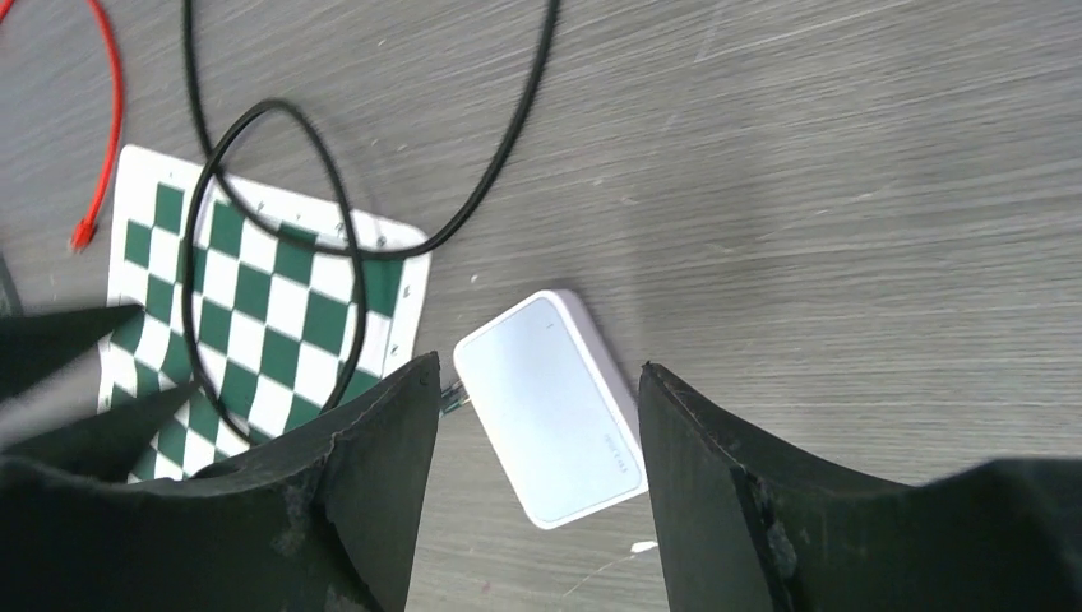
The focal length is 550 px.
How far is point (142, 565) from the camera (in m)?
0.045
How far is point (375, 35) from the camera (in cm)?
32.5
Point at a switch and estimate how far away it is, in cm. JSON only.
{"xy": [555, 408], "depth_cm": 26.2}
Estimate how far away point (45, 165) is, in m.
0.515
